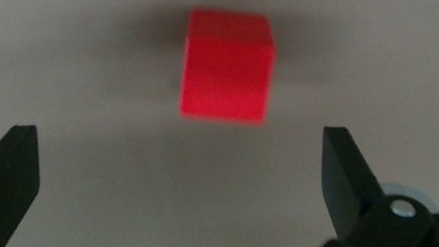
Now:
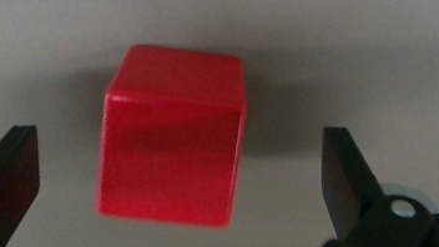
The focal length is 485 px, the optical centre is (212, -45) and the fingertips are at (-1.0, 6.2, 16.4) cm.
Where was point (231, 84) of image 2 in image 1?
[263, 30]
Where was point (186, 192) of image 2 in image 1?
[236, 99]
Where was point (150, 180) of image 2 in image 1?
[213, 90]
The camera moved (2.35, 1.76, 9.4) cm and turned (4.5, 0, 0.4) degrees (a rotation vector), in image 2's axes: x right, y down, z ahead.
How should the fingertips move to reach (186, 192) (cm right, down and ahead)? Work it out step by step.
Same point in image 1: (236, 99)
Lens distortion: small
Without the rotation = (236, 99) rotated by (-4.5, 0, -0.4) degrees = (238, 141)
Parallax in x = 238 − 186 = 52 px
Pixels from centre = 238 − 212 = 26 px
Depth = (focal length × move right − pixels from centre × move ahead) / parallax = (485 × 2.35 − 26 × 9.4) / 52 = (1139.75 − 244.4) / 52 = 895.35 / 52 = 17.2 cm
Right of the camera = (x − centre x) × depth / focal length = (186 − 212) × 17.2 / 485 = -0.9 cm
Down from the camera = (y − centre y) × depth / focal length = (192 − (-45)) × 17.2 / 485 = 8.4 cm
Offset = (right, down, depth) − fingertips = (-0.9, 8.4, 17.2) − (-1.0, 6.2, 16.4) = (0.1, 2.2, 0.8) cm
Would the fingertips close on that exact spot? no
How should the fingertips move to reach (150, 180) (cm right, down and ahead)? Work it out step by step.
Same point in image 1: (213, 90)
Lens distortion: small
Without the rotation = (213, 90) rotated by (-4.5, 0, -0.4) degrees = (214, 132)
Parallax in x = 214 − 150 = 64 px
Pixels from centre = 214 − 212 = 2 px
Depth = (focal length × move right − pixels from centre × move ahead) / parallax = (485 × 2.35 − 2 × 9.4) / 64 = (1139.75 − 18.8) / 64 = 1120.95 / 64 = 17.5 cm
Right of the camera = (x − centre x) × depth / focal length = (150 − 212) × 17.5 / 485 = -2.2 cm
Down from the camera = (y − centre y) × depth / focal length = (180 − (-45)) × 17.5 / 485 = 8.1 cm
Offset = (right, down, depth) − fingertips = (-2.2, 8.1, 17.5) − (-1.0, 6.2, 16.4) = (-1.2, 1.9, 1.1) cm
Would the fingertips close on that exact spot? no
